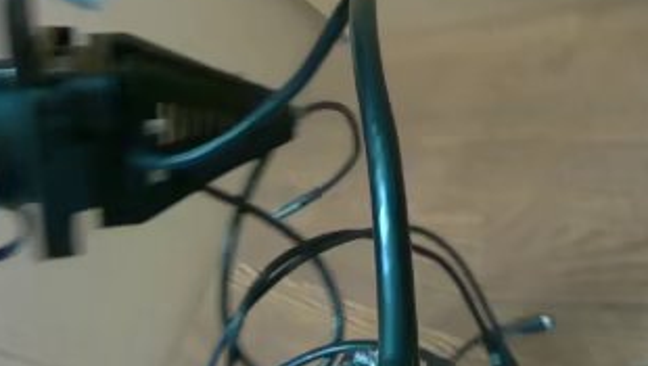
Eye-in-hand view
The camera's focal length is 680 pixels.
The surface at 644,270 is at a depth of 50.8 cm.
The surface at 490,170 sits 69.3 cm from the camera.
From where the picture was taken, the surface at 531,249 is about 60.5 cm away.
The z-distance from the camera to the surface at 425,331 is 65.9 cm.
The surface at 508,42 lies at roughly 77.2 cm from the camera.
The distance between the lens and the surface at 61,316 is 93.6 cm.
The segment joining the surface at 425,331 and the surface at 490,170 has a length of 17.6 cm.
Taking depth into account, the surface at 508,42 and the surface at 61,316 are 66.5 cm apart.
